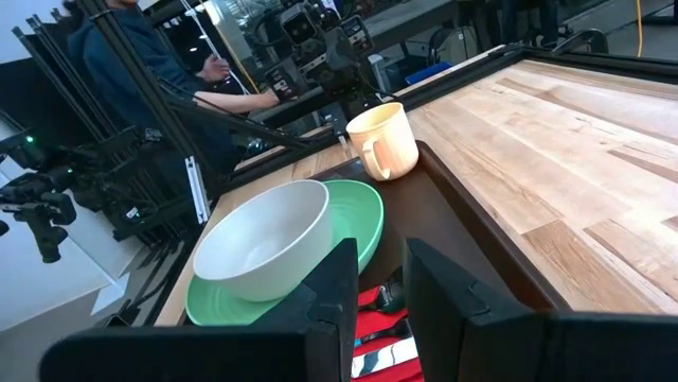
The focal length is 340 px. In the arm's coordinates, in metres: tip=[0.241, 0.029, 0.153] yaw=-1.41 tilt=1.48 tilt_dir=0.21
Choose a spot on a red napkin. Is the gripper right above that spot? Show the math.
Red napkin: pixel (375, 322)
Spot straight below the gripper: below the picture
Gap right in the picture ~ -0.057 m
Gap up in the picture ~ 0.125 m
Picture right, in the arm's axes = (cos(yaw), sin(yaw)) = (cos(-1.41), sin(-1.41)) = (0.160, -0.987)
Picture up, in the arm's axes = (-sin(yaw), cos(yaw)) = (0.987, 0.160)
Move = gap right * picture right + gap up * picture up = -0.057 * (0.160, -0.987) + 0.125 * (0.987, 0.160) = (0.114, 0.076) m
Target = tip + move = (0.241, 0.029) + (0.114, 0.076) = (0.355, 0.105) m
Length of the move = sqrt(0.114**2 + 0.076**2) = 0.137 m
Lined up (within 0.02 m)? 0.137 >= 0.02, so no
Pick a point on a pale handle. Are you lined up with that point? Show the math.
Pale handle: pixel (382, 174)
Spot straight below the gripper: below the picture
Gap right in the picture ~ -0.016 m
Gap up in the picture ~ 0.335 m
Picture right, in the arm's axes = (cos(yaw), sin(yaw)) = (cos(-1.41), sin(-1.41)) = (0.160, -0.987)
Picture up, in the arm's axes = (-sin(yaw), cos(yaw)) = (0.987, 0.160)
Move = gap right * picture right + gap up * picture up = -0.016 * (0.160, -0.987) + 0.335 * (0.987, 0.160) = (0.328, 0.069) m
Target = tip + move = (0.241, 0.029) + (0.328, 0.069) = (0.569, 0.098) m
Length of the move = sqrt(0.328**2 + 0.069**2) = 0.335 m
Lined up (within 0.02 m)? 0.335 >= 0.02, so no
